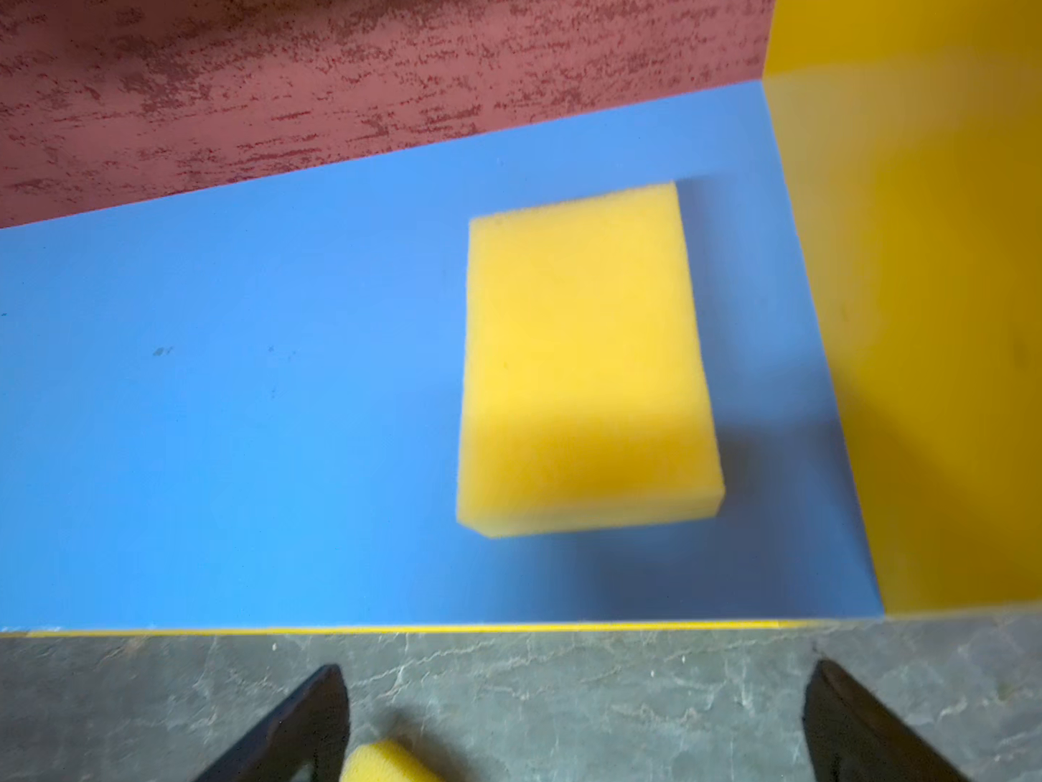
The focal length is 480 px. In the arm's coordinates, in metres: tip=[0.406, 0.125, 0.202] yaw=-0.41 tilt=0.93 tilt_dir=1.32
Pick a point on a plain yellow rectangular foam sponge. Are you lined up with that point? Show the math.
Plain yellow rectangular foam sponge: pixel (584, 360)
Going straight down, the gripper lands at: (643, 681)
Gap right in the picture ≈ 0.001 m
Gap up in the picture ≈ 0.080 m
Picture right, in the arm's axes = (cos(yaw), sin(yaw)) = (cos(-0.41), sin(-0.41)) = (0.917, -0.399)
Picture up, in the arm's axes = (-sin(yaw), cos(yaw)) = (0.399, 0.917)
Move = gap right * picture right + gap up * picture up = 0.001 * (0.917, -0.399) + 0.080 * (0.399, 0.917) = (0.033, 0.073) m
New position = tip + move = (0.406, 0.125) + (0.033, 0.073) = (0.439, 0.198) m
Length of the move = sqrt(0.033^2 + 0.073^2) = 0.080 m
Lined up (within 0.02 m)? 0.080 >= 0.02, so no
